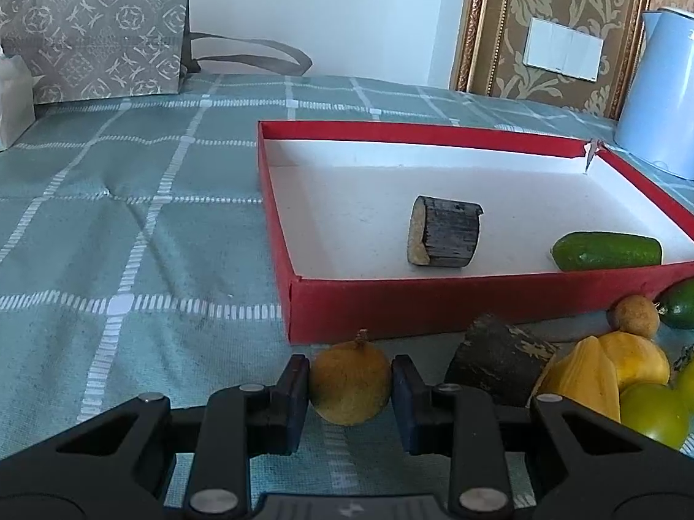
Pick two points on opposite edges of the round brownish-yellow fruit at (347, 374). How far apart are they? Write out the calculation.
True span ≈ 2.7 cm
Edges: (333, 345), (369, 420)
Apparent span = √((369 - 333)² + (420 - 345)²) = 83 px
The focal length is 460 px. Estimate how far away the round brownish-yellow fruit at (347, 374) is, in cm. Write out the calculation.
Distance from the camera = focal length · true span / apparent span = 460 · 2.7 / 83 = 15.0 cm
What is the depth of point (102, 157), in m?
0.319
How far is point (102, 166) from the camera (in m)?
0.304
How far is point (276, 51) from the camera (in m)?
0.571
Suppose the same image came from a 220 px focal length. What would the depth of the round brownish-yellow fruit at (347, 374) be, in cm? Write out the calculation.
Distance from the camera = focal length · true span / apparent span = 220 · 2.7 / 83 = 7.2 cm
